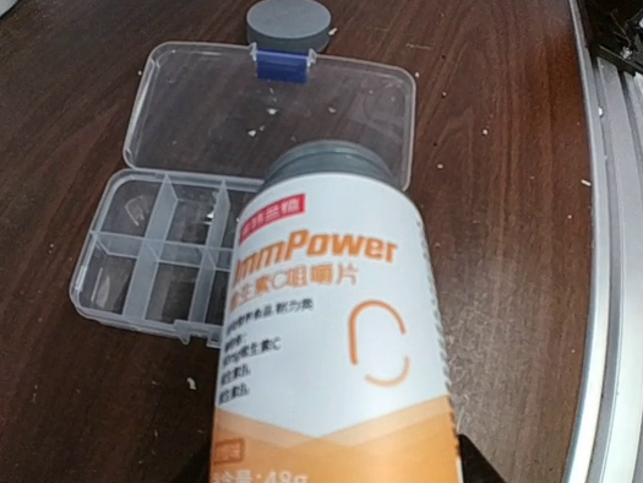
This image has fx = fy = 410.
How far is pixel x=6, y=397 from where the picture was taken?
Around 0.129 m.
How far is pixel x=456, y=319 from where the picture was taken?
Around 0.161 m.
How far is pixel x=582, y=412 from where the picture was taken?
Around 0.144 m.
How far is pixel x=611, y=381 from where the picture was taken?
Around 0.150 m.
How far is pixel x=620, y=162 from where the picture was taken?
Around 0.216 m.
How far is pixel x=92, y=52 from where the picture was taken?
Around 0.228 m.
